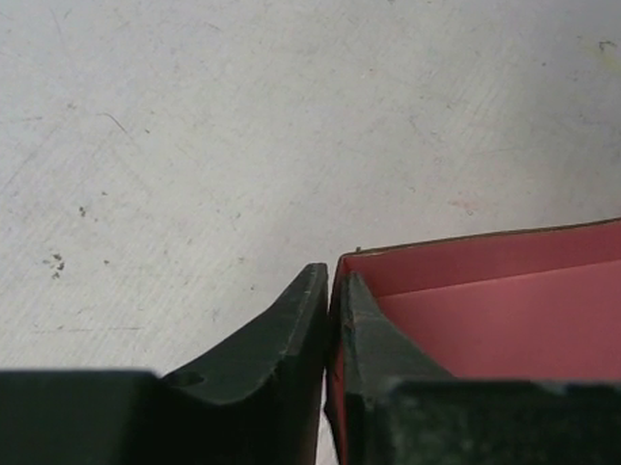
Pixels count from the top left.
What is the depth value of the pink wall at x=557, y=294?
0.183 metres from the camera.
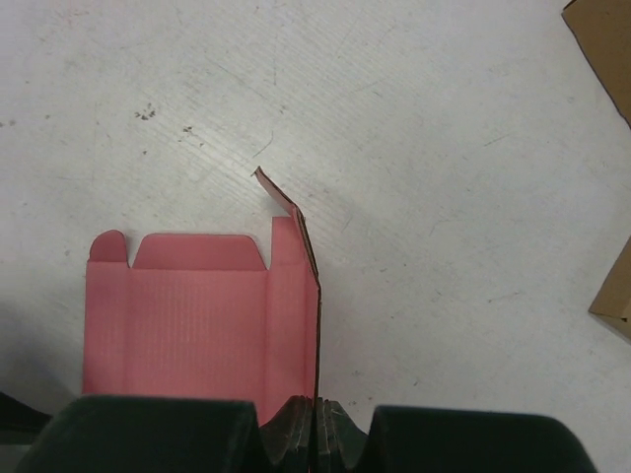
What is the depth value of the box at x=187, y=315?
0.238 metres from the camera.
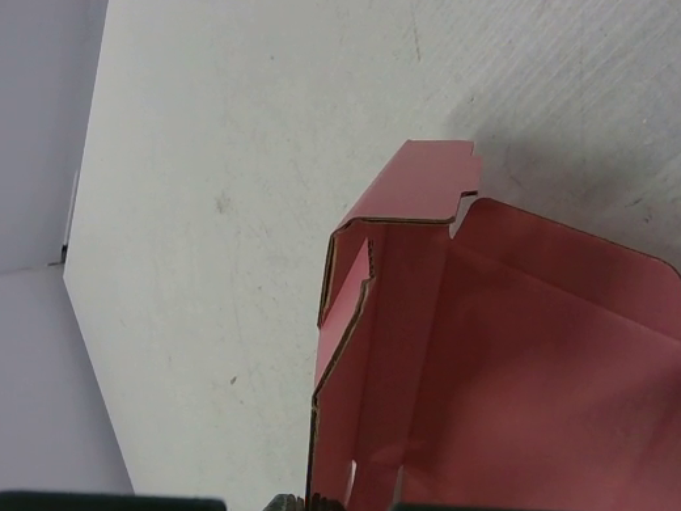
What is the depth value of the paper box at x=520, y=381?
0.176 metres from the camera.
